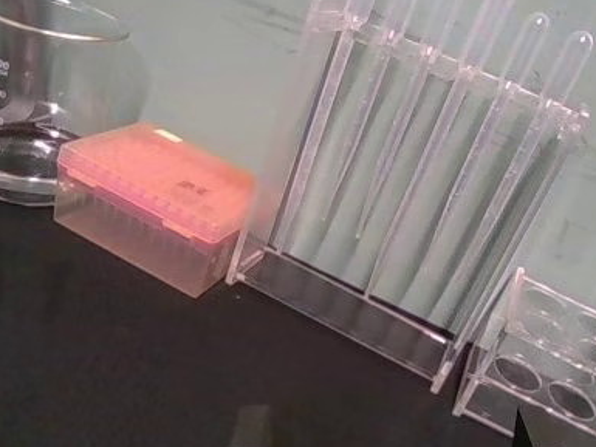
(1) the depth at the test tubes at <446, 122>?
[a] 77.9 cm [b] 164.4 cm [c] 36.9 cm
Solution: [c]
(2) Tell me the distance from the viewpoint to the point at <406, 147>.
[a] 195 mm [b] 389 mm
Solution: [b]
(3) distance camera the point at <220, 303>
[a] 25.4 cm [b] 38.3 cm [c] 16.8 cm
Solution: [b]
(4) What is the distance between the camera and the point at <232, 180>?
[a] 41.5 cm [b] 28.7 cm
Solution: [a]
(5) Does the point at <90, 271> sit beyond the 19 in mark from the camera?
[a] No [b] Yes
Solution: [a]
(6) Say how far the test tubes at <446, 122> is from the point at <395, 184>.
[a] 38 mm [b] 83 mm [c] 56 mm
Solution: [c]
